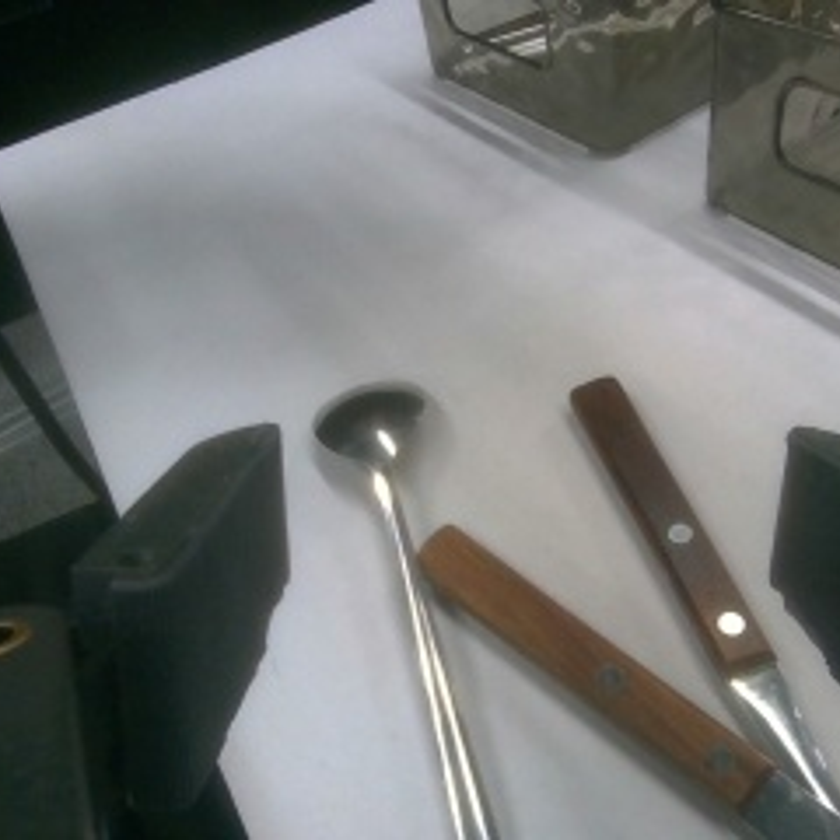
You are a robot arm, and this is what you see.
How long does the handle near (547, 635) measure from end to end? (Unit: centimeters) about 9.4cm
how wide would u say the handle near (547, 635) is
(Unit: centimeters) about 1.3cm
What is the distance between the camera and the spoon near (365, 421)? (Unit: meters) about 0.246m
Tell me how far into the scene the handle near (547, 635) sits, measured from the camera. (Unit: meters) about 0.182m
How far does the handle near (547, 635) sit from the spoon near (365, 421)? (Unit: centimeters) about 9.7cm
